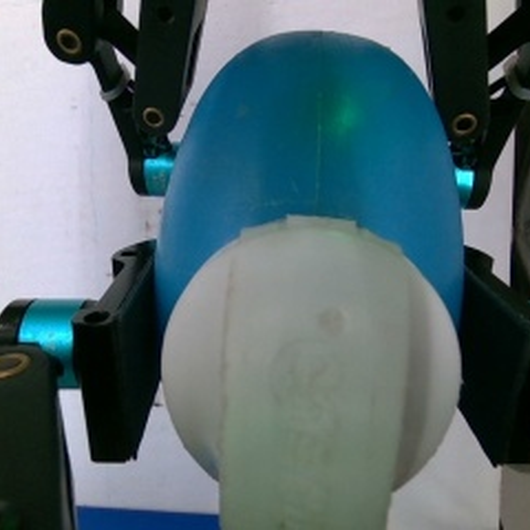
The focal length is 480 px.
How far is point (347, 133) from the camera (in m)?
0.073
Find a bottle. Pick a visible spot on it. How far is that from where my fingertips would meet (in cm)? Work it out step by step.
Where the fingertips would meet: pixel (297, 292), depth ≈ 11.2 cm
Bottle: pixel (314, 166), depth ≈ 7.1 cm
Ahead = object depth - fingertip depth = 7.1 - 11.2 = -4.1 cm
Right of the fingertips ≈ -0.1 cm
Down from the fingertips ≈ -2.1 cm
Straight-line distance = sqrt(ahead^2 + right^2 + down^2) = sqrt((-4.1)^2 + (-0.1)^2 + (-2.1)^2) = 4.6 cm
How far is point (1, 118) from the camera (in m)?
0.352
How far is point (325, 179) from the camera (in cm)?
7.1
